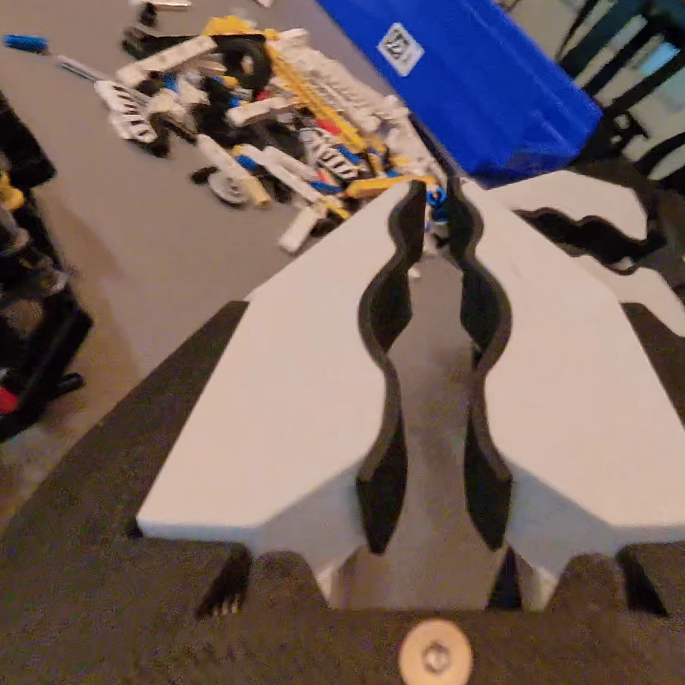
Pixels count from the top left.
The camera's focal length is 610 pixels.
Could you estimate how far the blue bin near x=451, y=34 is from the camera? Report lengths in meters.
0.484
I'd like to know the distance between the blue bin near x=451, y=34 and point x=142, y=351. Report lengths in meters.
0.414
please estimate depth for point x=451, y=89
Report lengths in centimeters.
50.0
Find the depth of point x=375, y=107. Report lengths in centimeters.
42.7
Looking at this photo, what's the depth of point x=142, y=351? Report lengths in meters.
0.214
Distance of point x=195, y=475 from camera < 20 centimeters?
yes
